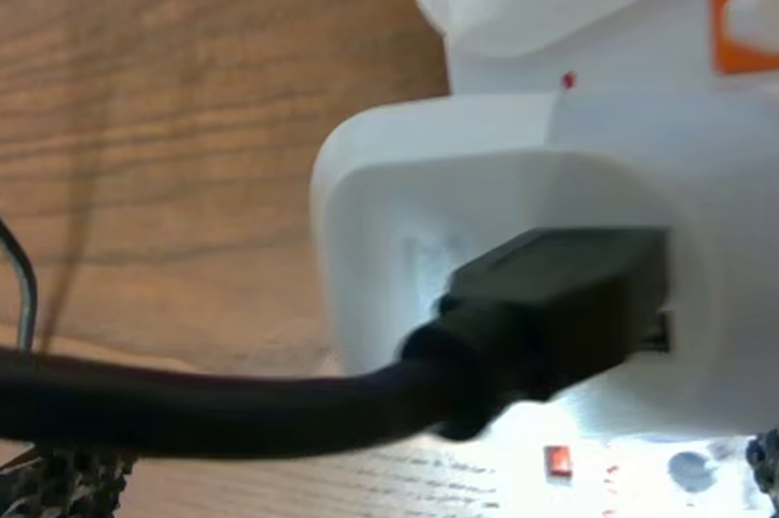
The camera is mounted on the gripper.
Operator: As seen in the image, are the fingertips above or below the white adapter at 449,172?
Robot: below
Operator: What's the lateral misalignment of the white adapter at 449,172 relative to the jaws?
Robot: right 0.5 cm
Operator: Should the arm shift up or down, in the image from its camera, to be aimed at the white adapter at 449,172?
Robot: up
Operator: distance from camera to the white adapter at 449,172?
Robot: 8.0 cm
